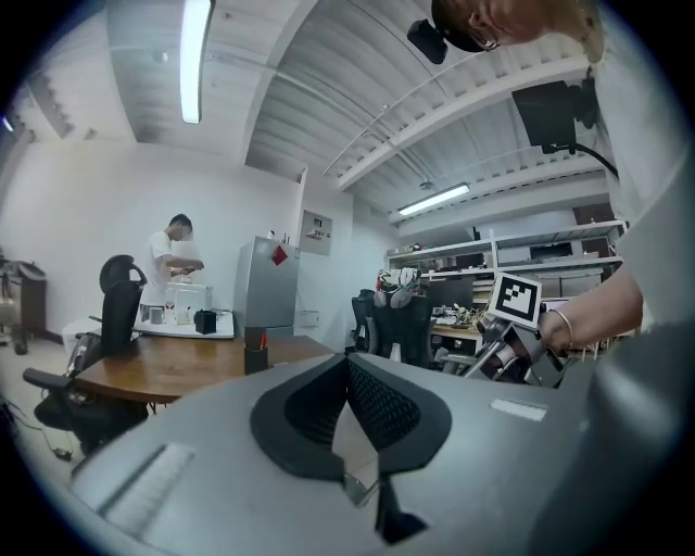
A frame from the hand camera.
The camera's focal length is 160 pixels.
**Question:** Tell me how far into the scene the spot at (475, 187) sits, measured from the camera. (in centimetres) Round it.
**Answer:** 222 centimetres

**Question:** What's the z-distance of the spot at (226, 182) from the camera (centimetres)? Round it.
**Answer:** 168 centimetres

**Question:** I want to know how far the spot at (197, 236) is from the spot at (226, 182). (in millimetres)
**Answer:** 794 millimetres

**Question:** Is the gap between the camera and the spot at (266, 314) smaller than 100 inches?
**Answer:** Yes

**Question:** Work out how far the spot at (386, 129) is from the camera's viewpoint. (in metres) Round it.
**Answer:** 1.56 metres

